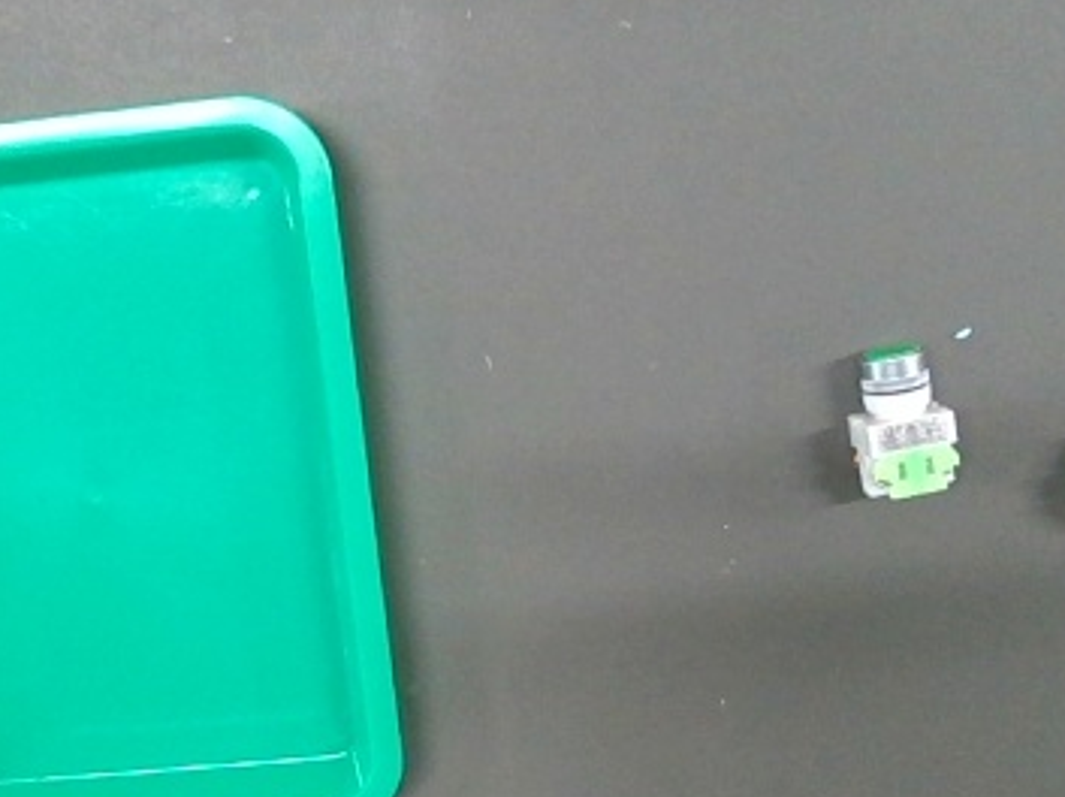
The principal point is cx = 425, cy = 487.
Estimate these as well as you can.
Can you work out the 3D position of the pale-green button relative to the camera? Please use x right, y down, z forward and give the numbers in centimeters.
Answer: (20.2, -2.7, 49.3)
